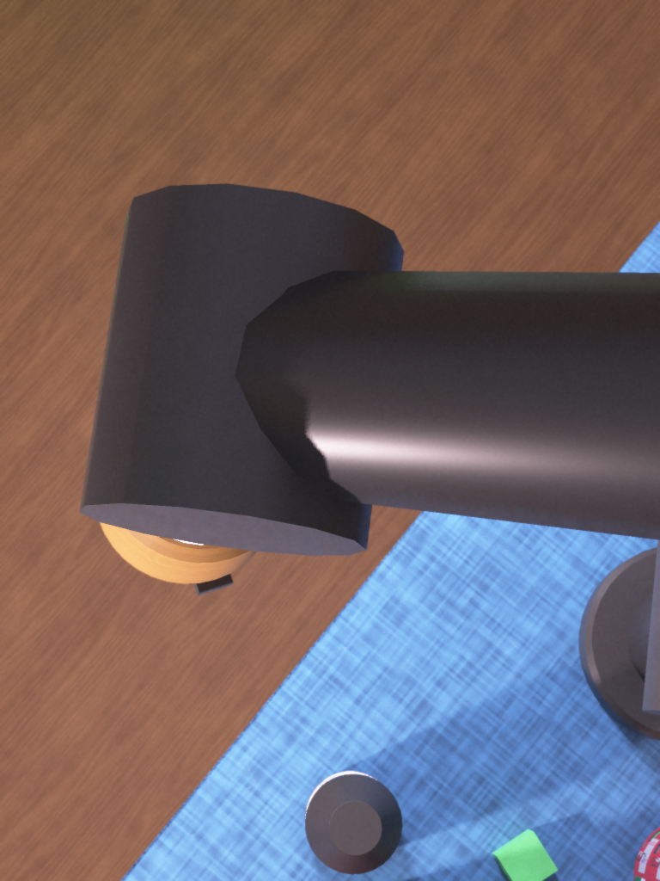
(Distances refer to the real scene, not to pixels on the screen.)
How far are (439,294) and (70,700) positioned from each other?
64.18 inches

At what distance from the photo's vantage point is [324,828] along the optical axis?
0.957 m

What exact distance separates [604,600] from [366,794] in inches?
8.84

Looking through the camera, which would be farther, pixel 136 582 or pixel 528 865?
pixel 136 582

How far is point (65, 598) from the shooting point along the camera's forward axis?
2.060 metres

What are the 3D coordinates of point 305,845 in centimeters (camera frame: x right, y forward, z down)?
(-1.6, 108.7, 26.9)

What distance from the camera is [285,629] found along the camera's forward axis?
6.742ft

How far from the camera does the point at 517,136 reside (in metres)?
2.176

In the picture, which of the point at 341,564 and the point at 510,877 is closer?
the point at 510,877

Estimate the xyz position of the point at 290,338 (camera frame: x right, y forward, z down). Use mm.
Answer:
(-12, 513, -32)

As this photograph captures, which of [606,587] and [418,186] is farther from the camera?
[418,186]

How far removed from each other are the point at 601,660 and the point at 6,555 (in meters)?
1.154

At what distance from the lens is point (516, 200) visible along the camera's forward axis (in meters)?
2.160

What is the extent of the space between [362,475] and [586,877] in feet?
2.177

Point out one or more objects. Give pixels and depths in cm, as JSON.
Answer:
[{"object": "cube", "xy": [525, 859], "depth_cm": 105.9}]

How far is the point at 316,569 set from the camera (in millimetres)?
2069

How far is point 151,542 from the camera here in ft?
2.235

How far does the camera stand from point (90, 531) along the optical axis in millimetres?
2076
